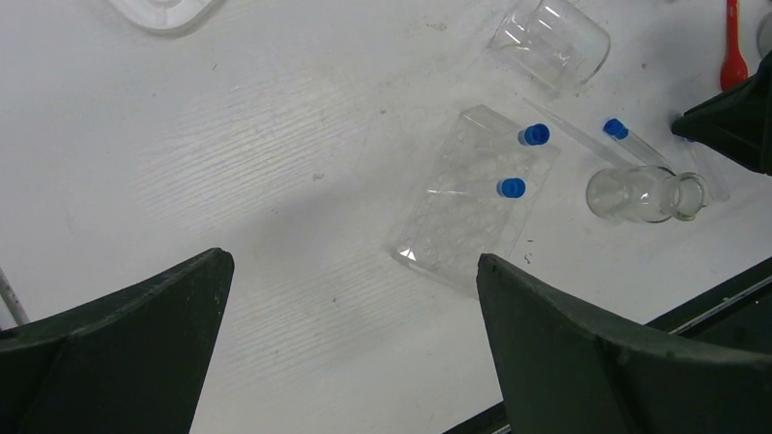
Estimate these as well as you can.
Which sideways direction should the gripper take to stay clear of the white lid located at (x=161, y=1)? right
Taking the red spatula located at (x=733, y=71) as the starting point, is the white lid located at (x=161, y=1) up or down in the frame? up
in this photo, which way does the white lid located at (x=161, y=1) have to slide to end up at the red spatula located at (x=733, y=71): right or left? right
